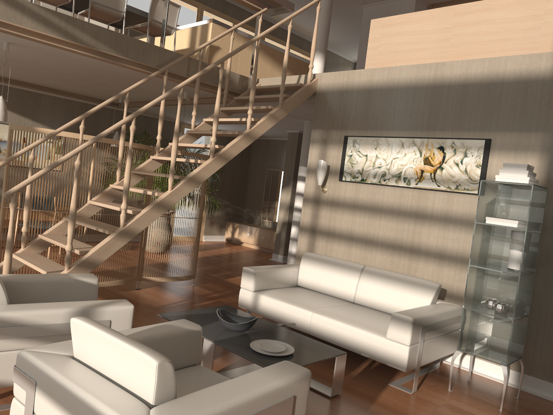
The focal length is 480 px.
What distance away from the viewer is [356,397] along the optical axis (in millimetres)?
3287

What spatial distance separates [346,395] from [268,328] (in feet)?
2.39

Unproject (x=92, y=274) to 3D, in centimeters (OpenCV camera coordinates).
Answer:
(-132, 48, 343)

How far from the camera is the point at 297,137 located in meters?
8.63

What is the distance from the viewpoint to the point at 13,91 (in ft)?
24.0

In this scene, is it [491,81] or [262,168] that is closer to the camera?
[491,81]

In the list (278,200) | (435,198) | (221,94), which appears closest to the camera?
(435,198)

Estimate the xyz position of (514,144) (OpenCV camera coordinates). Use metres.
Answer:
(1.98, -0.52, 3.98)

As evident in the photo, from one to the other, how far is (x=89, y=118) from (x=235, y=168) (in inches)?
137

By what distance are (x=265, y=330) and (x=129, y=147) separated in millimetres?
1824

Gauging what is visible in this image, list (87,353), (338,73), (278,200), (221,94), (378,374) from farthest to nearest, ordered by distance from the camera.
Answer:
(278,200) > (221,94) > (338,73) > (378,374) > (87,353)

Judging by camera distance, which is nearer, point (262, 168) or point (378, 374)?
point (378, 374)

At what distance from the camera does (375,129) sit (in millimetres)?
4905

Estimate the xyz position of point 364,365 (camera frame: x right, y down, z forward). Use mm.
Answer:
(726, 1295, 3940)

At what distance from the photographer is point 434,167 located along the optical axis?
14.5 ft

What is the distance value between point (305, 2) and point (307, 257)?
6677 mm

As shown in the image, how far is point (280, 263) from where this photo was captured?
8.54 metres

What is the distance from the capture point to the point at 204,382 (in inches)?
89.8

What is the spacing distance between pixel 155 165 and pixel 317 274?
2.07 metres

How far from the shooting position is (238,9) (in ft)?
33.7

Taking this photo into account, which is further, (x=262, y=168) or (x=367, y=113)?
(x=262, y=168)

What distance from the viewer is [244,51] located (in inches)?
288

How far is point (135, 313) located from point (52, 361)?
9.08ft
